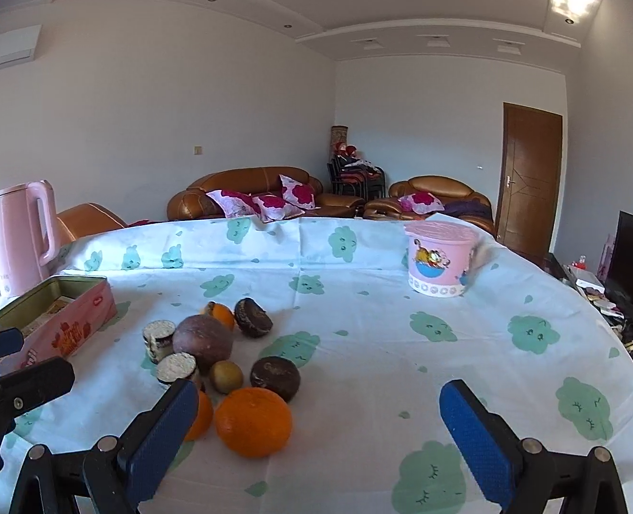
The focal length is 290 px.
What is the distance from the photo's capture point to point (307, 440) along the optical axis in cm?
15.8

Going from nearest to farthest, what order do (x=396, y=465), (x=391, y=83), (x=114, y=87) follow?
(x=396, y=465) → (x=114, y=87) → (x=391, y=83)

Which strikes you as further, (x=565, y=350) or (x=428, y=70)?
(x=428, y=70)

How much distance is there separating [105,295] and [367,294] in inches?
13.10

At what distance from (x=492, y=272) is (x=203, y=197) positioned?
8.052 feet

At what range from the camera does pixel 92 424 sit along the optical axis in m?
0.14

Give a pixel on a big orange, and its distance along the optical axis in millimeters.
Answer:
(253,421), 142 millimeters

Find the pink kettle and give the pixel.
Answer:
(23, 238)

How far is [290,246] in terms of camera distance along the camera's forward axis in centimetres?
45.5

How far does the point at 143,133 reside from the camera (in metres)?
2.10

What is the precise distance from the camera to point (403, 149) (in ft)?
12.96

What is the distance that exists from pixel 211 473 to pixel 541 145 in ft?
14.65

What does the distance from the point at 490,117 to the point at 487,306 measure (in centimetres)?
411.3

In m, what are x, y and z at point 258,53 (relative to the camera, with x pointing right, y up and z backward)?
(-0.690, 2.528, -2.921)

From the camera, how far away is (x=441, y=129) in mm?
3593

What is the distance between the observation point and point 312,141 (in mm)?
4062

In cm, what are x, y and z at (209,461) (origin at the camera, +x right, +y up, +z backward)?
(-6.6, -12.1, -13.7)

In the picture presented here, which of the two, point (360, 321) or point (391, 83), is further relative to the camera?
point (391, 83)

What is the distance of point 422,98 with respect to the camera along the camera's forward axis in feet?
11.85
